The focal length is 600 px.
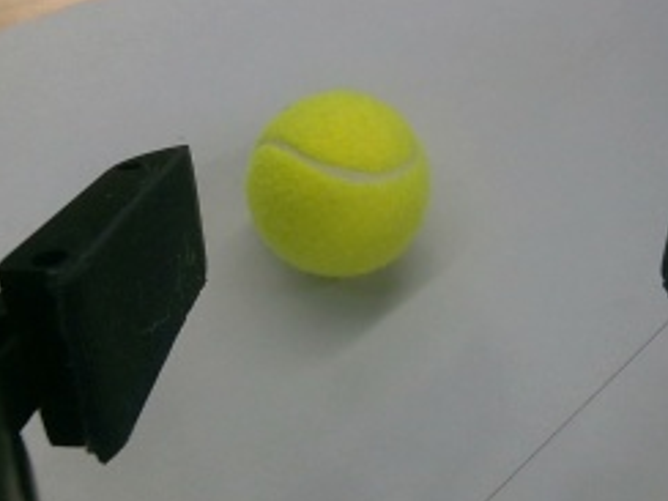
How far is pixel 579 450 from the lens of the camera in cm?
20.3

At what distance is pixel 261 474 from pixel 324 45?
0.207 metres

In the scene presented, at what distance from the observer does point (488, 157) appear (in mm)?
268

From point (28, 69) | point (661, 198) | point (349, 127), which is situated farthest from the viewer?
point (28, 69)

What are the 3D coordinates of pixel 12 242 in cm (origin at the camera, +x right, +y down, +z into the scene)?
(-12.2, -0.3, 24.0)

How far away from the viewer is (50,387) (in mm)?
76

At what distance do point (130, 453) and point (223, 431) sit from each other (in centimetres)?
2.9

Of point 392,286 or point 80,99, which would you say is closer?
point 392,286

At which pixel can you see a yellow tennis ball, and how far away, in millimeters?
[340,182], 188 millimeters

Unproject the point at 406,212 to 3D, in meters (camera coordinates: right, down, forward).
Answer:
(0.025, -0.013, 0.198)

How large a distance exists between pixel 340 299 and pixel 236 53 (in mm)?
143

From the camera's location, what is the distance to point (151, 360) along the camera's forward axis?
0.289 feet

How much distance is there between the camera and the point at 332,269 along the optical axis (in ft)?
0.674

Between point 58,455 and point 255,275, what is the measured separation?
8.7 centimetres

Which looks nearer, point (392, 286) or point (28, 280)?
point (28, 280)

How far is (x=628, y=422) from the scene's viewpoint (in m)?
0.208

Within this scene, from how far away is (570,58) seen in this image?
1.001 feet

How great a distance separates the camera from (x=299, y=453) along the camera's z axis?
20.1 centimetres
